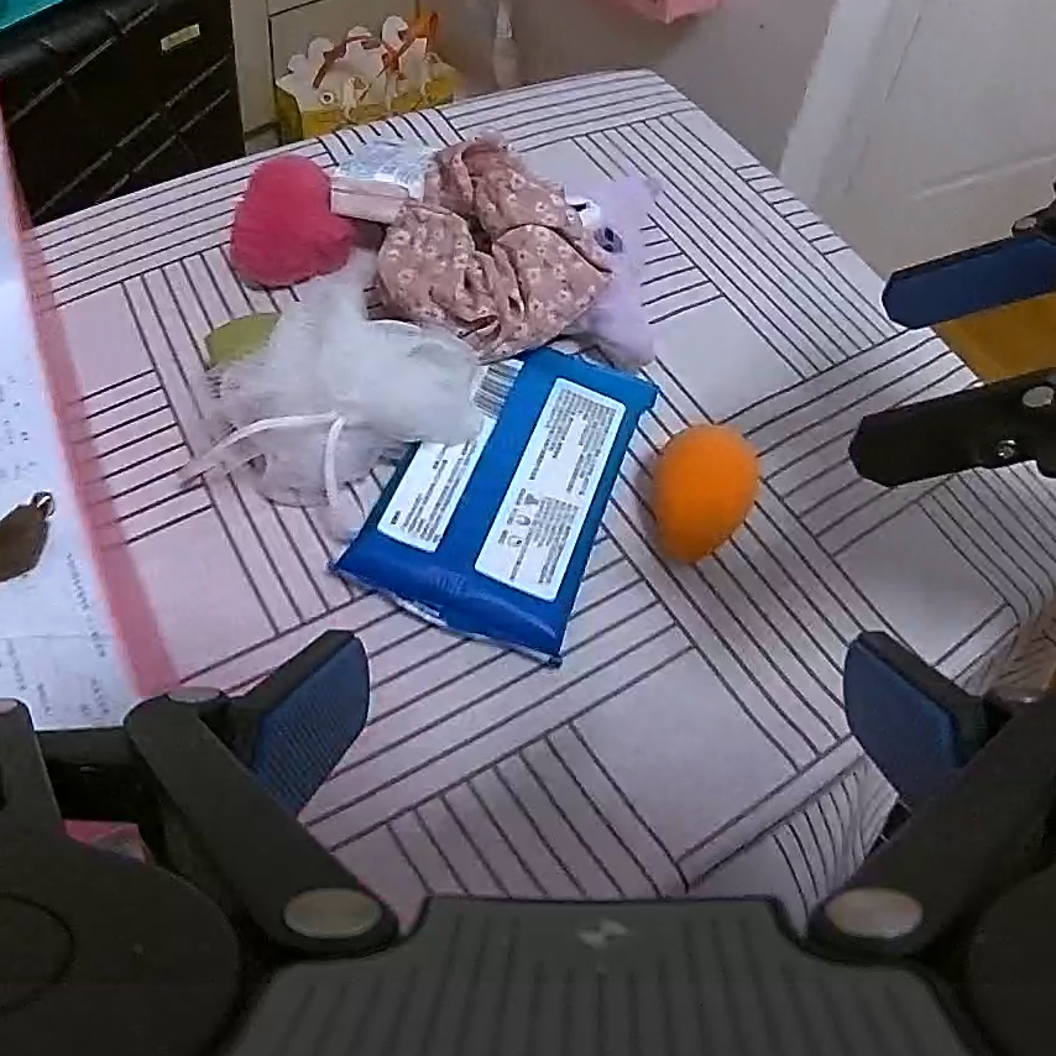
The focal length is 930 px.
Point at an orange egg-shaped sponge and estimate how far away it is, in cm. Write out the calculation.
Pixel: (701, 493)
Opposite edges: (652, 536), (747, 442)
Span in pixels = √((747 - 652)² + (536 - 442)²) = 134 px
Actual span ≈ 4.9 cm
Depth = focal length · actual span / span in pixels = 930 · 4.9 / 134 = 34.0 cm
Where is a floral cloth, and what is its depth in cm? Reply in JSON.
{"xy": [482, 262], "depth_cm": 35.0}
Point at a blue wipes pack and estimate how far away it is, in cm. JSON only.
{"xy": [507, 500], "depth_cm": 33.0}
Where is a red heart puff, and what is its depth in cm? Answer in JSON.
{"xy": [287, 221], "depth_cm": 37.7}
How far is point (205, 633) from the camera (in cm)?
29.5
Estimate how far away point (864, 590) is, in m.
0.351
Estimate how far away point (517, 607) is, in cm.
30.8
